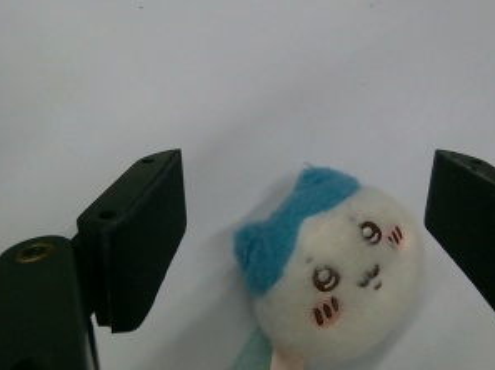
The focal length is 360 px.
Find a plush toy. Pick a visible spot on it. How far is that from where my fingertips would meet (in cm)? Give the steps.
Where the fingertips would meet: at (314, 194), depth ≈ 11.4 cm
Plush toy: at (330, 255), depth ≈ 11.0 cm
Ahead = object depth - fingertip depth = 11.0 - 11.4 = -0.4 cm
Right of the fingertips ≈ 0.5 cm
Down from the fingertips ≈ 1.8 cm
Distance = √(ahead² + right² + down²) = √((-0.4)² + 0.5² + 1.8²) = 1.9 cm
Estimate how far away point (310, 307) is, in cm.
10.7
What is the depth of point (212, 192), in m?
0.150
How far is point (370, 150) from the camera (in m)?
0.168
